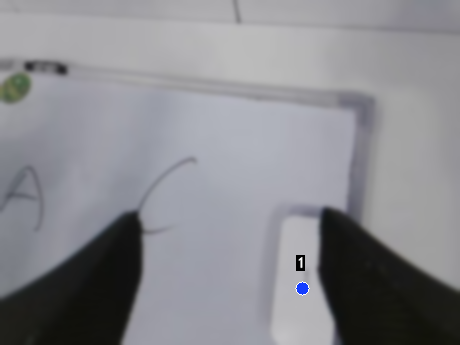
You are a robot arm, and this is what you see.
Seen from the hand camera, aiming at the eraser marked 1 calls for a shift down.
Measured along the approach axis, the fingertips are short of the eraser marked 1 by 19 cm.
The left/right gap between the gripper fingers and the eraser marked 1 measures 8 cm right.
